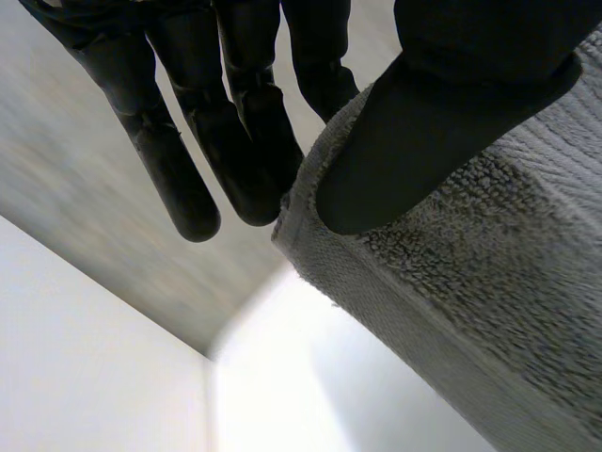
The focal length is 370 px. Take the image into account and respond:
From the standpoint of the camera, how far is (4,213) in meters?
0.500

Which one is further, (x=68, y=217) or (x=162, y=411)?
(x=68, y=217)

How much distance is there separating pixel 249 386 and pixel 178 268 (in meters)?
0.226

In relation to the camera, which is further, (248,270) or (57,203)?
(248,270)

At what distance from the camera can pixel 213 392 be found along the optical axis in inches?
20.05

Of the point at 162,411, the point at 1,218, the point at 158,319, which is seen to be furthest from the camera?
the point at 158,319

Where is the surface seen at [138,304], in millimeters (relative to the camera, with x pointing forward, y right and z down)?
(574, -255, 118)

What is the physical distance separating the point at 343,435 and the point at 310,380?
0.259ft

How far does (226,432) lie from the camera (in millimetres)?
424

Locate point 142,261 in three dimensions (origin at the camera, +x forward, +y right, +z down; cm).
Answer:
(56.2, -24.3, 4.9)

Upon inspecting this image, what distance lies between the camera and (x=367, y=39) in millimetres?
578

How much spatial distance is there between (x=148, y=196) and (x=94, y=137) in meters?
0.105

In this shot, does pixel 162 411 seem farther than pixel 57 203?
No

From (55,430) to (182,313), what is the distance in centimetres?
28.4

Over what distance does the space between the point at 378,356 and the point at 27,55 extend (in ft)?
1.813

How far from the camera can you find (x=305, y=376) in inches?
15.17

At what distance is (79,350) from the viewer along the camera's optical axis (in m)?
0.407

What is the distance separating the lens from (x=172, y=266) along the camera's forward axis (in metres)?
0.575

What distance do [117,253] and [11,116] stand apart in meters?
0.222

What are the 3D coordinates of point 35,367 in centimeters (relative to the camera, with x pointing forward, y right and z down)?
(35.2, -25.6, 13.3)

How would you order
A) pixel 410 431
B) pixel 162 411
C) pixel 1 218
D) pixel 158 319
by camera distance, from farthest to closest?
pixel 158 319 > pixel 1 218 > pixel 162 411 > pixel 410 431

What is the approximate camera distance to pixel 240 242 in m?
0.597

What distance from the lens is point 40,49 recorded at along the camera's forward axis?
46.8 centimetres
